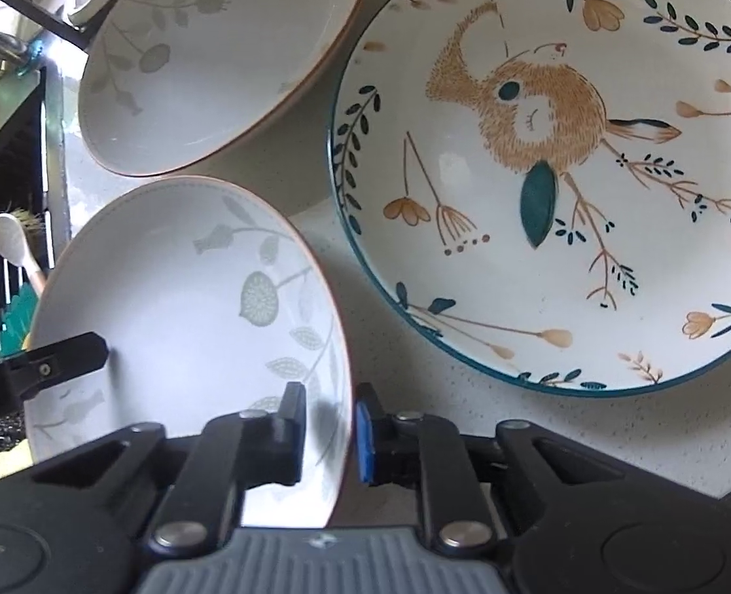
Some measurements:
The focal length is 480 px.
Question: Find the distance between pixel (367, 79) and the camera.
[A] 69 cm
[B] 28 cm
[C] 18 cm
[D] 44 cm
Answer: C

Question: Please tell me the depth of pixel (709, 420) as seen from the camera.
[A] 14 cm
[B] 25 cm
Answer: A

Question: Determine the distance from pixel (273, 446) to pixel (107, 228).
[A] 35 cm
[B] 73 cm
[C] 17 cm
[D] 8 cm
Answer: C

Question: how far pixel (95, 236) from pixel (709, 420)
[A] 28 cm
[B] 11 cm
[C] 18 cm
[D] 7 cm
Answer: A

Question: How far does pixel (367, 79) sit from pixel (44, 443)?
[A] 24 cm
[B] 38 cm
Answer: A

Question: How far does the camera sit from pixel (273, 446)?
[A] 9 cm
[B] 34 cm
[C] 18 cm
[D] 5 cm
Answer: A

